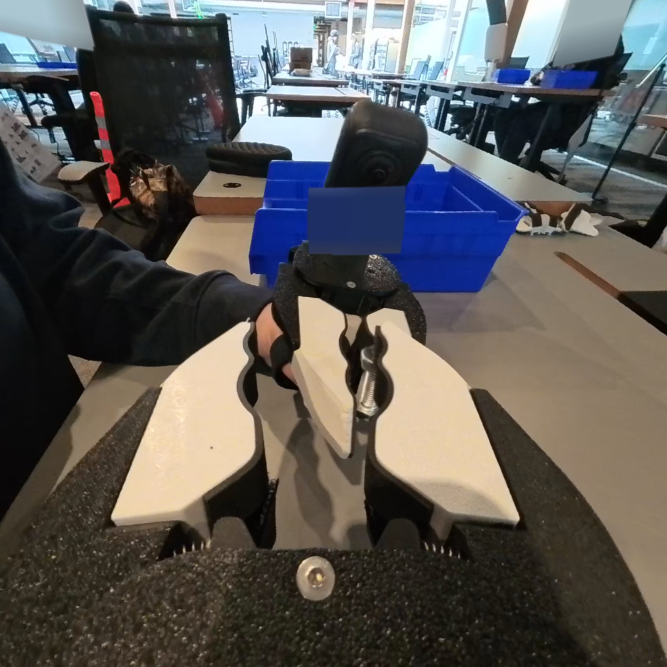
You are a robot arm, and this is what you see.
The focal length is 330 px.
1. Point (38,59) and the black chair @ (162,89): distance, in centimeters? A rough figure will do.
Approximately 396 cm
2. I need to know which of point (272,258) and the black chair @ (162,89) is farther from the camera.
The black chair @ (162,89)
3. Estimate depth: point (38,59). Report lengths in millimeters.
Approximately 3449 mm
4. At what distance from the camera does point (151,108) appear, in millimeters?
Approximately 1151 mm
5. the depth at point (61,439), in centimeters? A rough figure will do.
Approximately 22 cm
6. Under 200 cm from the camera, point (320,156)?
Yes
